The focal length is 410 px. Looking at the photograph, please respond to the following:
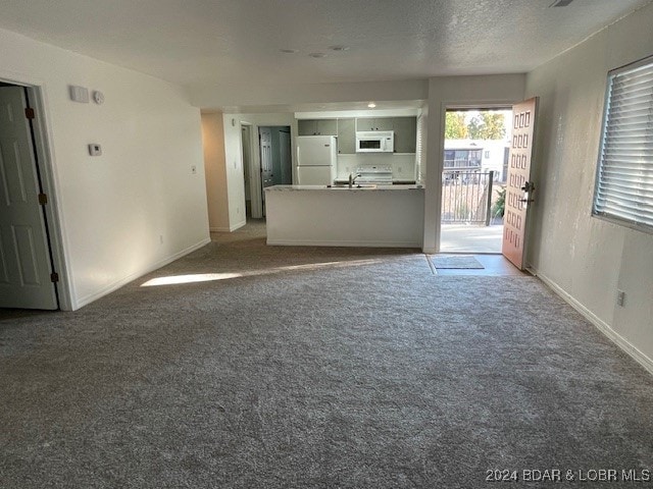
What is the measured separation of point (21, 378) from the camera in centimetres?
267

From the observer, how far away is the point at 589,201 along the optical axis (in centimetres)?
355

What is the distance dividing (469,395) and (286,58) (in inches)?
139

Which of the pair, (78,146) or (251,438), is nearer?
(251,438)

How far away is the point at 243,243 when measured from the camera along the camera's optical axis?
672cm

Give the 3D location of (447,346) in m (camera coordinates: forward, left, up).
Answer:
(3.00, -0.88, -0.74)

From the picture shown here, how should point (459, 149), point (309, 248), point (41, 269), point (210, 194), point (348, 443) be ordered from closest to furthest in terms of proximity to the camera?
point (348, 443), point (41, 269), point (309, 248), point (210, 194), point (459, 149)

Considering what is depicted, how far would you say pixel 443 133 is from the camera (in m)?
5.50

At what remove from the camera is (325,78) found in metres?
5.34

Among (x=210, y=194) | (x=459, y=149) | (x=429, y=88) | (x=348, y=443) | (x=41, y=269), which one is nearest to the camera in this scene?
(x=348, y=443)

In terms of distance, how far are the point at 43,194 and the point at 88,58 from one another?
1.42m

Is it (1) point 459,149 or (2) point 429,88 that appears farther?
(1) point 459,149

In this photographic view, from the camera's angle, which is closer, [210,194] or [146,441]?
[146,441]

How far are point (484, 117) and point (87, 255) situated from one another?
48.1 ft

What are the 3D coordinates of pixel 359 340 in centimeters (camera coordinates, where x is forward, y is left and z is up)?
(312, -25, -73)

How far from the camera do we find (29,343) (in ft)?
10.4

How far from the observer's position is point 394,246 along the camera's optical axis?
635 cm

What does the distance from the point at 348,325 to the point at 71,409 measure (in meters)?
1.96

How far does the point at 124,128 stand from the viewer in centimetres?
461

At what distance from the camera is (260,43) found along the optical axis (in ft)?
11.9

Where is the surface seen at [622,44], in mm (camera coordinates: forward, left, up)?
(3039, -2177, 1473)

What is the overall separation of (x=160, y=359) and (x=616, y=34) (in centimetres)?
412

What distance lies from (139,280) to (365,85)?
12.6 ft
